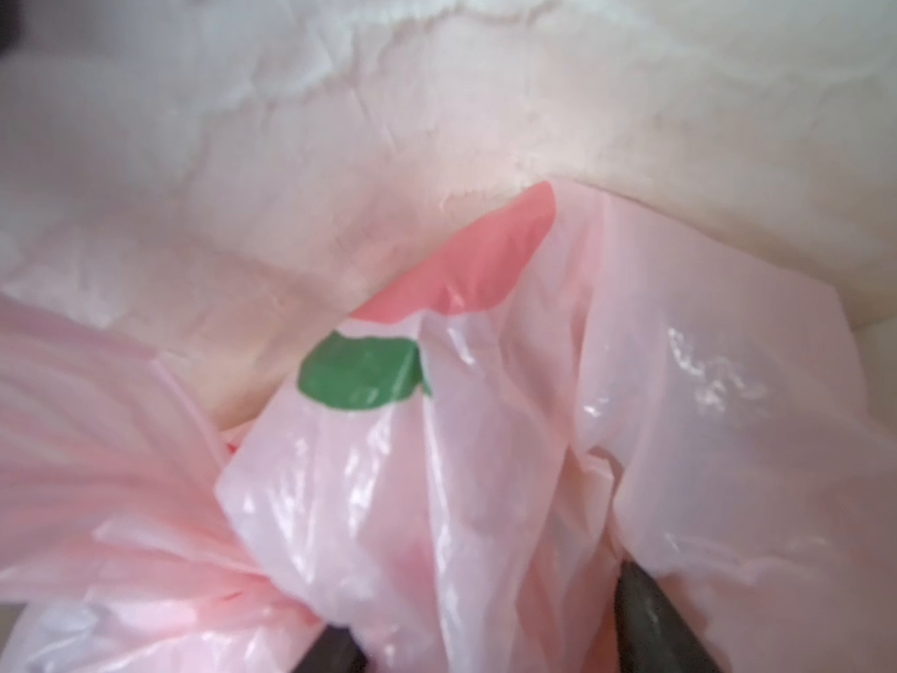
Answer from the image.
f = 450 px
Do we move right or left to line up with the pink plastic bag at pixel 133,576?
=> left
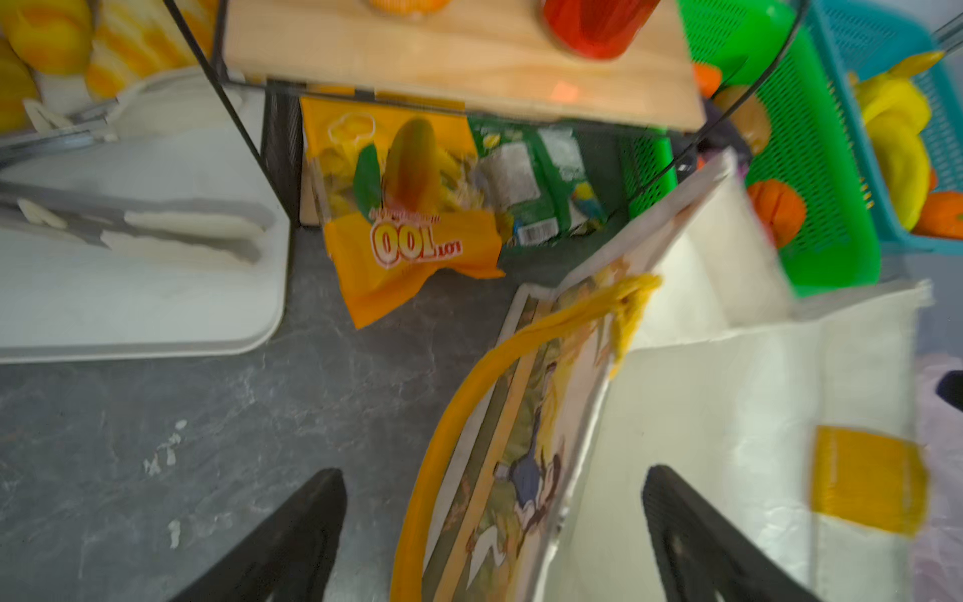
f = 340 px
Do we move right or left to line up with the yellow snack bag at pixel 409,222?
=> left
